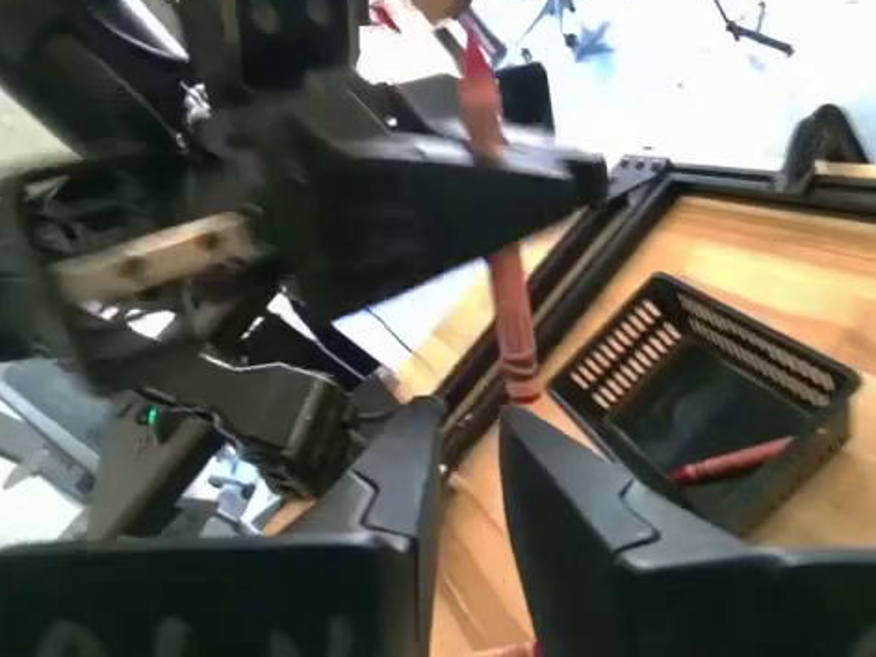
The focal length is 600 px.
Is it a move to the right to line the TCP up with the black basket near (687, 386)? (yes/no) Yes
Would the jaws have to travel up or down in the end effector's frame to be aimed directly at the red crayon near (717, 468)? Down
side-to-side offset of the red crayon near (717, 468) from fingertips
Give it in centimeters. Right: 15.6 centimeters
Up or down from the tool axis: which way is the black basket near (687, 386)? Down
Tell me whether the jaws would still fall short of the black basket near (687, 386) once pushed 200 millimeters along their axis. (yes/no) Yes
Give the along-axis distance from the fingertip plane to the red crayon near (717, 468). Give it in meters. 0.196 meters
